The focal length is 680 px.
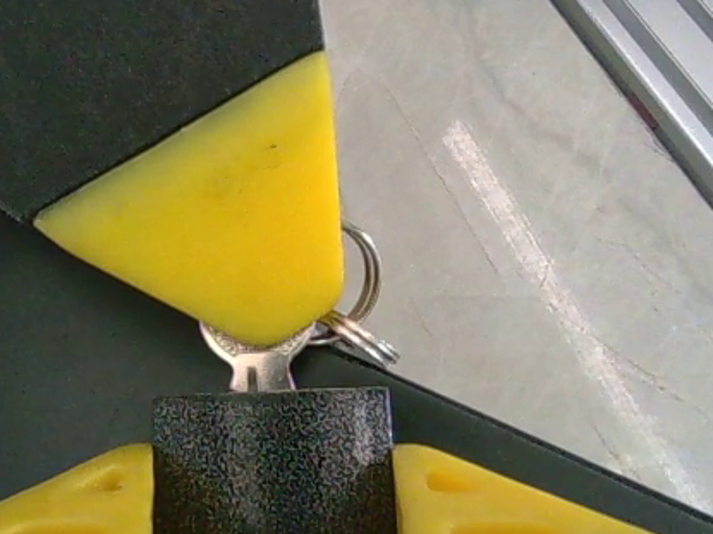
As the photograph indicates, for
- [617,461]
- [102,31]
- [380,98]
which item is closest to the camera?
[102,31]

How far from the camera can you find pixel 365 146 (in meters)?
0.31

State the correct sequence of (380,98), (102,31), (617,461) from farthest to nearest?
(380,98) → (617,461) → (102,31)

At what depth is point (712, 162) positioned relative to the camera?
12.15 inches

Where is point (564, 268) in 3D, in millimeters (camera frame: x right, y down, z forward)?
(85, 0, 293)

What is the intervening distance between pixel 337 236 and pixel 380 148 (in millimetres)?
227

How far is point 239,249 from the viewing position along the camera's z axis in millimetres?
79

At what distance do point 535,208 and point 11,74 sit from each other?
26.4 centimetres

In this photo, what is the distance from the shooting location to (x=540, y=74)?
1.051 feet

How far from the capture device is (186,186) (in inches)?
2.73

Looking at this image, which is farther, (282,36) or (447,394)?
(447,394)

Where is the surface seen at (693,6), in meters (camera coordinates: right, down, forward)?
(0.159, -0.124, 0.333)

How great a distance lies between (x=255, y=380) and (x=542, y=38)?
27.9 cm

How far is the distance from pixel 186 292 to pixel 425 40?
27.4 cm

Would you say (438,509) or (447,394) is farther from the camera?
(447,394)

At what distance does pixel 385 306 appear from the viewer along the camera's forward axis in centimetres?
28.5

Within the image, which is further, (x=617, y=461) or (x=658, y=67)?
(x=658, y=67)

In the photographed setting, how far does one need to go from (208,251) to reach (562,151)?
10.25 inches

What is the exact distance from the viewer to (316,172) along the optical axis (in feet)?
0.25

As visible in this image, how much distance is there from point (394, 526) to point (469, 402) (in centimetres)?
19.9

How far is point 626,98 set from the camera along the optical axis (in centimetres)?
31.9

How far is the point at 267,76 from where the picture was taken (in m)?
0.07

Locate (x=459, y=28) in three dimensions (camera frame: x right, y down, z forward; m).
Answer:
(0.049, -0.115, 0.326)
